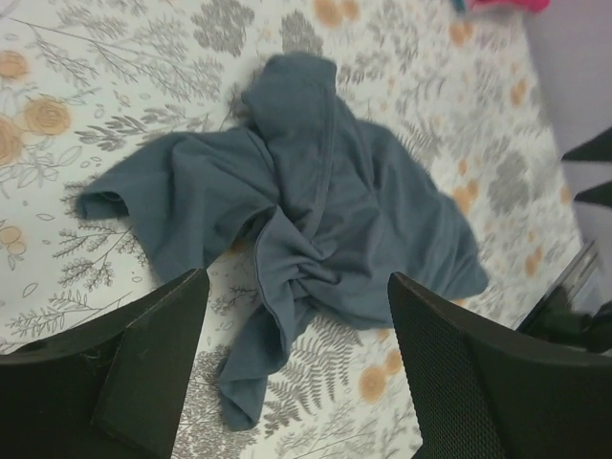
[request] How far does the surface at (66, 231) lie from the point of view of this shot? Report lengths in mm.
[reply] 268 mm
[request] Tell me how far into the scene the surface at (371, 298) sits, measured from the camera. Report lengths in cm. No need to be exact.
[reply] 35 cm
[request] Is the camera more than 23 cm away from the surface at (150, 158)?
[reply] yes
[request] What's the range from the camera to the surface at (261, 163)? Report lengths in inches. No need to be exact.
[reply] 13 in
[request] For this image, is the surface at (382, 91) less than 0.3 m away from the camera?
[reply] no
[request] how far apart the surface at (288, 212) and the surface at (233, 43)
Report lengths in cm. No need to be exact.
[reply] 17 cm
